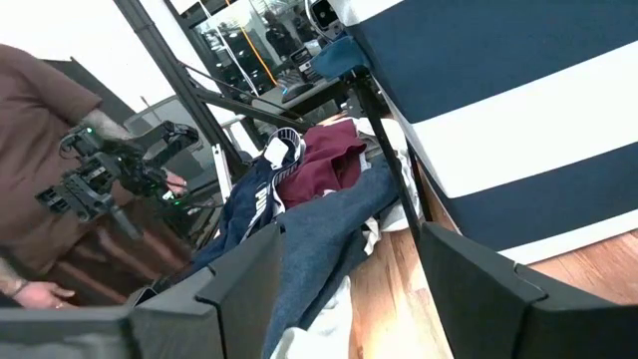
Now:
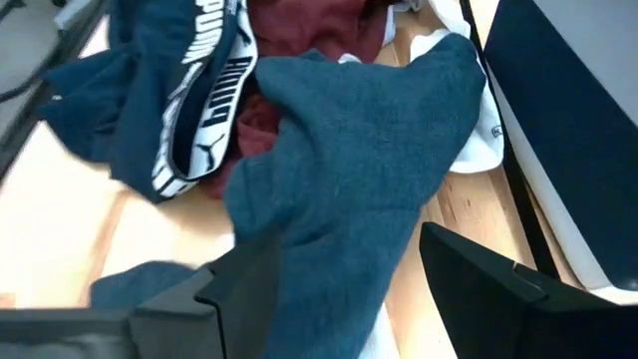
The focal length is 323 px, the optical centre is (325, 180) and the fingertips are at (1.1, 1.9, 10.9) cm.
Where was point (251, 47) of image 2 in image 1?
[282, 207]
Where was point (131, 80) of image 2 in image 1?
[225, 243]
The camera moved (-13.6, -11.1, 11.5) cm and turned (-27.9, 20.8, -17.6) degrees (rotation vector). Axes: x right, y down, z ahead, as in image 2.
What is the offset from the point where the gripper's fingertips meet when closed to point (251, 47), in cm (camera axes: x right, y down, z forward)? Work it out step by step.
In image 1: (282, 207)
Lens distortion: small
With the camera's turn undone = (282, 207) rotated by (27.9, -20.8, 17.6) degrees = (158, -5)
Parallax in x = 158 − 251 = -93 px
Pixels from centre = 158 − 325 = -167 px
Depth = (focal length × move right − pixels from centre × move ahead) / parallax = (323 × (-13.6) − (-167) × 11.5) / (-93) = (-4392.8 − (-1920.5)) / (-93) = -2472.3 / (-93) = 26.6 cm
Right of the camera = (x − centre x) × depth / focal length = (251 − 325) × 26.6 / 323 = -6.1 cm
Down from the camera = (y − centre y) × depth / focal length = (47 − 180) × 26.6 / 323 = -11.0 cm
From the fingertips = (right, down, depth) − fingertips = (-6.1, -11.0, 26.6) − (1.1, 1.9, 10.9) = (-7.2, -12.9, 15.7) cm
Between the fingers? no
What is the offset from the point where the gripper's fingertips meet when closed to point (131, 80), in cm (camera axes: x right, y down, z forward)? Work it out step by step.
In image 1: (225, 243)
Lens distortion: small
With the camera's turn undone = (225, 243) rotated by (27.9, -20.8, 17.6) degrees = (70, 12)
Parallax in y = 12 − 80 = -68 px
Pixels from centre = 12 − 180 = -168 px
Depth = (focal length × move down − pixels from centre × move ahead) / parallax = (323 × (-11.1) − (-168) × 11.5) / (-68) = (-3585.3 − (-1932)) / (-68) = -1653.3 / (-68) = 24.3 cm
Right of the camera ≈ -14.8 cm
Down from the camera ≈ -7.7 cm
From the fingertips = (right, down, depth) − fingertips = (-14.8, -7.7, 24.3) − (1.1, 1.9, 10.9) = (-15.9, -9.6, 13.4) cm
Between the fingers? no
